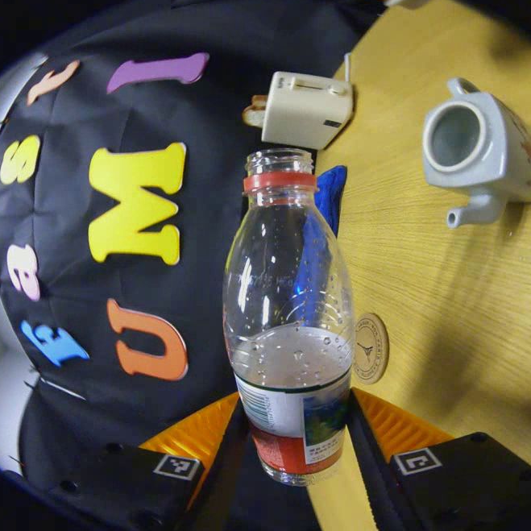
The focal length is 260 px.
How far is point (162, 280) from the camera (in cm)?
60.1
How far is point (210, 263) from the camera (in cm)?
60.0
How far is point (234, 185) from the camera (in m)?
0.545
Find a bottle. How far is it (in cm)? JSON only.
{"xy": [287, 298], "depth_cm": 8.9}
